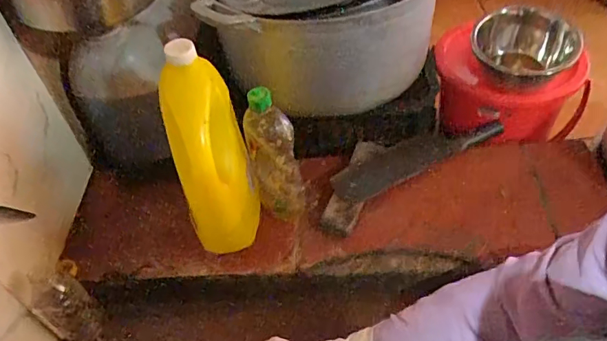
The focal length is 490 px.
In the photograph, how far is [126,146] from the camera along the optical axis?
0.924m

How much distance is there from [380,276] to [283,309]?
17.5cm

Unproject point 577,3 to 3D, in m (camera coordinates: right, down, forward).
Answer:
(0.862, -0.527, 1.552)

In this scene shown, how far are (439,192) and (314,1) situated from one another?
1.540 feet

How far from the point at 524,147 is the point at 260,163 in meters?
0.516

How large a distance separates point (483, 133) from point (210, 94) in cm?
52.4

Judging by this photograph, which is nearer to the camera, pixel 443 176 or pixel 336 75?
pixel 336 75

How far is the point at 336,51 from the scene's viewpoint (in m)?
0.772

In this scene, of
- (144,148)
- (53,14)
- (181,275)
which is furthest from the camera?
(144,148)

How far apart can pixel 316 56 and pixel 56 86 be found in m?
0.477

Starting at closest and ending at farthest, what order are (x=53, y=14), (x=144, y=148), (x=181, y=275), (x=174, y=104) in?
1. (x=174, y=104)
2. (x=53, y=14)
3. (x=181, y=275)
4. (x=144, y=148)

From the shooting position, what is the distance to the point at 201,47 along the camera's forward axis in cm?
89.1

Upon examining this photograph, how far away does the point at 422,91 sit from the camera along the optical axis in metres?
0.903

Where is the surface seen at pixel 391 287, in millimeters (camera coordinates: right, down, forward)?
(140, 186, 788)

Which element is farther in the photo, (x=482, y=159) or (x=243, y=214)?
(x=482, y=159)

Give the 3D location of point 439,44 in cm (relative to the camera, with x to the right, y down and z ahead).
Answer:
(24.4, -22.7, 88.6)

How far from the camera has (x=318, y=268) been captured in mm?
779

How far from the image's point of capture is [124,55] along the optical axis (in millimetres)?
820

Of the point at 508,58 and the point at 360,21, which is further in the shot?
the point at 508,58

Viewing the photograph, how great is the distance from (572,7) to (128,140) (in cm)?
137.5

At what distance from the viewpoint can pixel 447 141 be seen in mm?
914

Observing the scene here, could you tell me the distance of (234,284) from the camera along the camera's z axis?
794 millimetres

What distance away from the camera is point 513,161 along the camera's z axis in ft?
3.092
